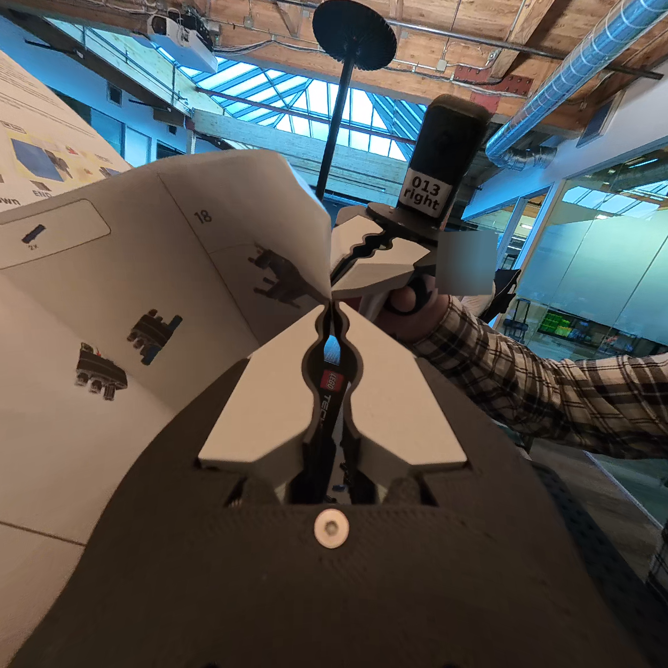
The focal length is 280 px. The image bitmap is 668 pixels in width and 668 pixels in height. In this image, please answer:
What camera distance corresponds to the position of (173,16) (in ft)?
10.46

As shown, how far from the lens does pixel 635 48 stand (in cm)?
270.7

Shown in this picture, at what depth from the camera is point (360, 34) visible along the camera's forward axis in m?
1.28

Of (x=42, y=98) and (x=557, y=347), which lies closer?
(x=42, y=98)

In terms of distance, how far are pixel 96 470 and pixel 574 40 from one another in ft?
15.82

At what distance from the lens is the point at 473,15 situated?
114.20 inches

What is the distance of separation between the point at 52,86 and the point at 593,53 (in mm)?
7511

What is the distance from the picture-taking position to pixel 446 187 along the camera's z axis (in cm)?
22.4

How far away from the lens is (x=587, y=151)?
320.5 cm

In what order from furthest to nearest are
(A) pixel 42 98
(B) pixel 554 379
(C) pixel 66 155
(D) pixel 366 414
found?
1. (B) pixel 554 379
2. (A) pixel 42 98
3. (C) pixel 66 155
4. (D) pixel 366 414

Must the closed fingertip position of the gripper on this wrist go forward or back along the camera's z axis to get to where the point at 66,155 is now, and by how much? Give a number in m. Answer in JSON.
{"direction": "forward", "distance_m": 0.053}

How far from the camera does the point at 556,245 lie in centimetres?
335.7

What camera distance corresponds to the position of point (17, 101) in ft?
0.64

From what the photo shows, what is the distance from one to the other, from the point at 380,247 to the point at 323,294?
0.298 feet

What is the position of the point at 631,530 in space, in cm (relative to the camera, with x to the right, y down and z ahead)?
(159.4, 105.1, 150.0)

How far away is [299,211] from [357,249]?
56 millimetres

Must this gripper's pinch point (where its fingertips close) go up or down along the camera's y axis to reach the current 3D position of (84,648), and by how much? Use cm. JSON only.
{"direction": "down", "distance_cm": 5.7}

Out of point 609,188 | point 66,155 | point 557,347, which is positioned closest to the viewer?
point 66,155

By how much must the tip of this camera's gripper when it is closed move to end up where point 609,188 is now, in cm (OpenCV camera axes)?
(279.7, -146.5, 269.9)

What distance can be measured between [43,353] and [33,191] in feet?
0.41

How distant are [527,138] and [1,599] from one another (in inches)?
257.62

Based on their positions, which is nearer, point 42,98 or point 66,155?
point 66,155

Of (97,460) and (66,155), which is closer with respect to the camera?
(97,460)

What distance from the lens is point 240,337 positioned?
0.480 feet

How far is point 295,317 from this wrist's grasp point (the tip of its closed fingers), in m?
0.02

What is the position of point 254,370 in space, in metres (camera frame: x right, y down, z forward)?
(-0.026, 0.012, 0.090)

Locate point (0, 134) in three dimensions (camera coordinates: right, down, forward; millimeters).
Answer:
(-193, -115, 162)
